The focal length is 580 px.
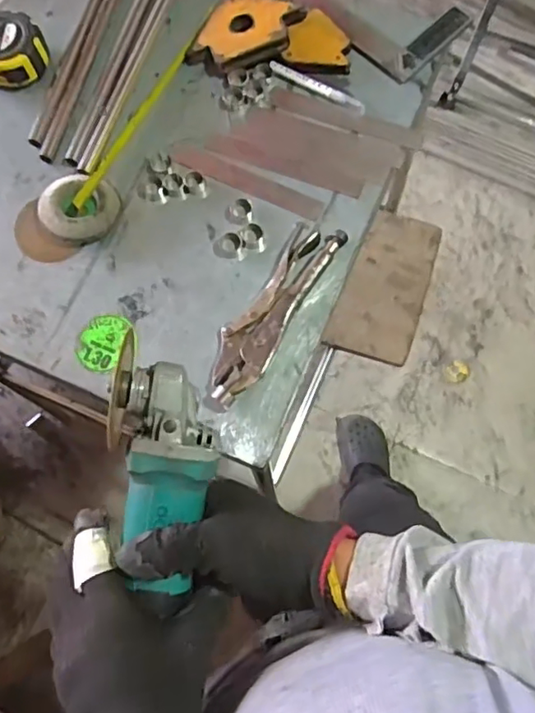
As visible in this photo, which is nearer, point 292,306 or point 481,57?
point 292,306

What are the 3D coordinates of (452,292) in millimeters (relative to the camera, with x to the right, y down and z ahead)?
(503, -174, 1592)

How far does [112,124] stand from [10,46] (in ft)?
0.492

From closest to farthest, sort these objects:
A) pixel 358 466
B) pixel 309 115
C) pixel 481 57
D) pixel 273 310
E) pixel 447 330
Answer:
pixel 273 310, pixel 309 115, pixel 358 466, pixel 447 330, pixel 481 57

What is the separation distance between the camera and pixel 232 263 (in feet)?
2.147

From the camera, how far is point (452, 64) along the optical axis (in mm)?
1796

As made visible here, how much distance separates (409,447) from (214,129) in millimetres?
1014

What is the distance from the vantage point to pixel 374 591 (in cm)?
38.4

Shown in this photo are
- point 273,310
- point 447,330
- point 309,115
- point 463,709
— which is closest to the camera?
point 463,709

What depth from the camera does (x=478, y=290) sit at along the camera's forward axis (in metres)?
1.600

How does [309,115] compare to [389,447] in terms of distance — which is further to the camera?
[389,447]

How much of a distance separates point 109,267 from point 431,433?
107.3 centimetres

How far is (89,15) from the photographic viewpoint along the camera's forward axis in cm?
74.4

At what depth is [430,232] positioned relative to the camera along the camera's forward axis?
1127 millimetres

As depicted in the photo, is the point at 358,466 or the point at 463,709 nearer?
the point at 463,709

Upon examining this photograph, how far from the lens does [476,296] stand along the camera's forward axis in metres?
1.594

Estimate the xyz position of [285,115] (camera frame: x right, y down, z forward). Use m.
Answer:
(0.022, -0.292, 0.708)

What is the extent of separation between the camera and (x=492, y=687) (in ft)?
1.049

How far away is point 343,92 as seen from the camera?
70.7 centimetres

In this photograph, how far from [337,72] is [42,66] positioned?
0.362 meters

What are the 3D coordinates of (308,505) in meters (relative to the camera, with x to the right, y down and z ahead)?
(0.102, 0.370, 1.438)

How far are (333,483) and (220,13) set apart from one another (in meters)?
1.051

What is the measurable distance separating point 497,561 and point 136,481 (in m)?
0.253
